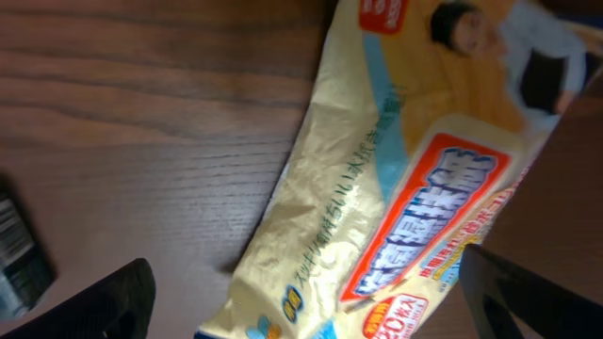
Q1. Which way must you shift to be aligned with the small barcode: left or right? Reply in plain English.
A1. For alignment with the small barcode, the direction of travel is left.

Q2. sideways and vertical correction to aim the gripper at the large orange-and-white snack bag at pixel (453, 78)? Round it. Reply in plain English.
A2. The in-plane displacement between the gripper axis and the large orange-and-white snack bag amounts to 5 cm right and 6 cm up.

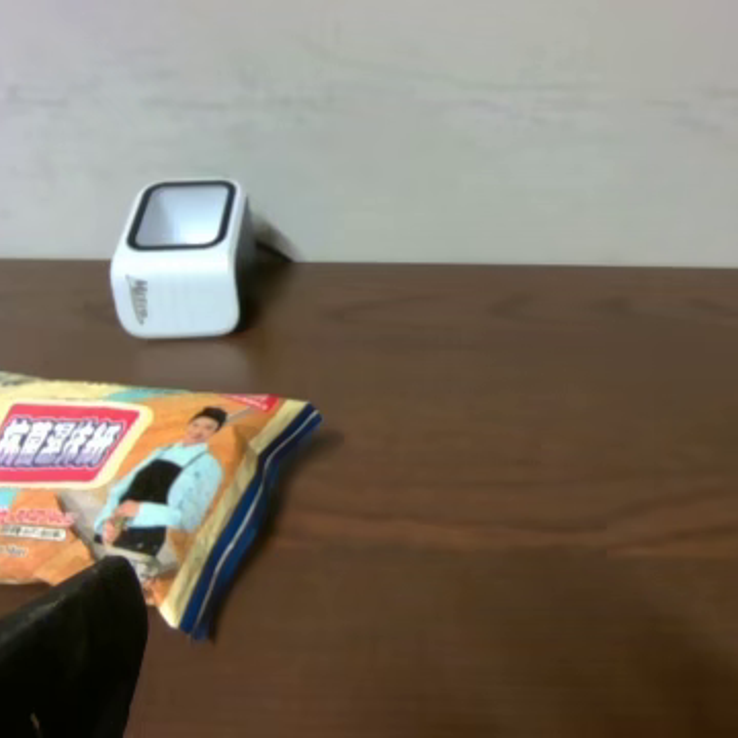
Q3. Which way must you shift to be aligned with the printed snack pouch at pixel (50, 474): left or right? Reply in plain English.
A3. For alignment with the printed snack pouch at pixel (50, 474), the direction of travel is left.

